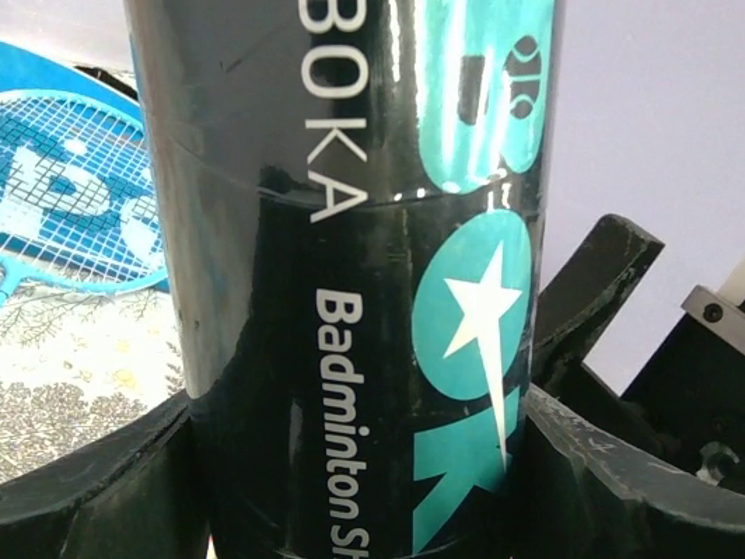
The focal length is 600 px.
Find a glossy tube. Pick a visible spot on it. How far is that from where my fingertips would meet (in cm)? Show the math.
Where the fingertips would meet: at (369, 392), depth: about 14.9 cm
Glossy tube: at (347, 93), depth: about 6.8 cm
Ahead = object depth - fingertip depth = 6.8 - 14.9 = -8.1 cm
Right of the fingertips: about -0.1 cm
Down from the fingertips: about -4.4 cm
Total distance = sqrt(ahead^2 + right^2 + down^2) = sqrt((-8.1)^2 + (-0.1)^2 + (-4.4)^2) = 9.2 cm
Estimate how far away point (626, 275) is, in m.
0.19
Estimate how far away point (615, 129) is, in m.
0.73
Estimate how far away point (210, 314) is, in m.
0.09
